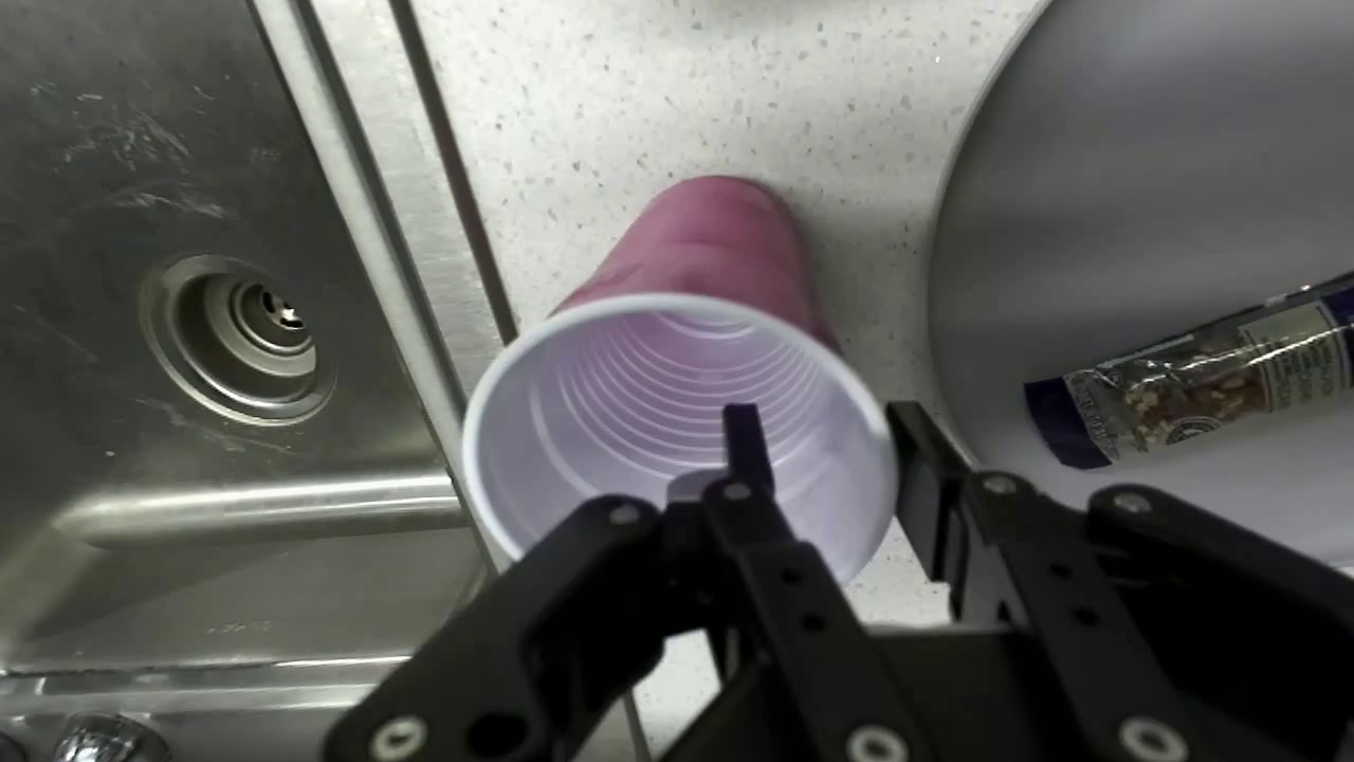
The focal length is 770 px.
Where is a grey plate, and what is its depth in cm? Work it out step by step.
Location: (1145, 210)
Opposite edges: (931, 281), (1315, 281)
Size in pixels = 1315 - 931 = 384 px
Real size ≈ 12.3 cm
Distance = focal length · real size / size in pixels = 770 · 12.3 / 384 = 24.7 cm
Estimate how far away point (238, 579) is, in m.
0.477
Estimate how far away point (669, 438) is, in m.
0.223
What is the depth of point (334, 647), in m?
0.421
